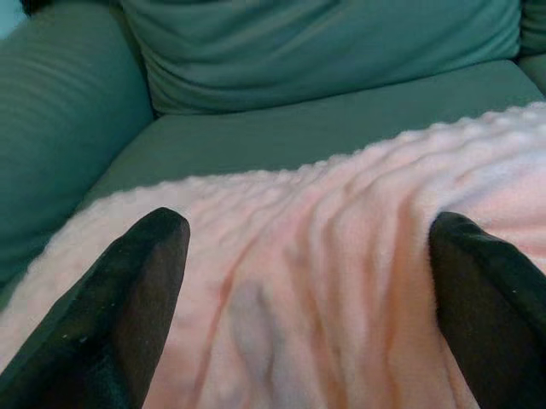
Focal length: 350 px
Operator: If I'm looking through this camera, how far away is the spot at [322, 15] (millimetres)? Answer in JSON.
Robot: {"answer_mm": 417}
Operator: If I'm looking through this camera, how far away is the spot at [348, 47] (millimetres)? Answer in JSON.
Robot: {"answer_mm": 429}
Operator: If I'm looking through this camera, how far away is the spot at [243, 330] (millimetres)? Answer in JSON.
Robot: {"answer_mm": 126}
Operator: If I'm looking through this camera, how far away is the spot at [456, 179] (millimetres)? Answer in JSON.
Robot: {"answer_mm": 108}
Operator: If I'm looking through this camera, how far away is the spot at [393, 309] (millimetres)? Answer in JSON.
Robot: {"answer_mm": 92}
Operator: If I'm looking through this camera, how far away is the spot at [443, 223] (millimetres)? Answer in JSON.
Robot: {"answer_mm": 90}
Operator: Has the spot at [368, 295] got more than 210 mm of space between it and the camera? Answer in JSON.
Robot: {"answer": false}
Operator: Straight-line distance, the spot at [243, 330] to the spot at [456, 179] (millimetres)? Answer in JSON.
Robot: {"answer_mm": 88}
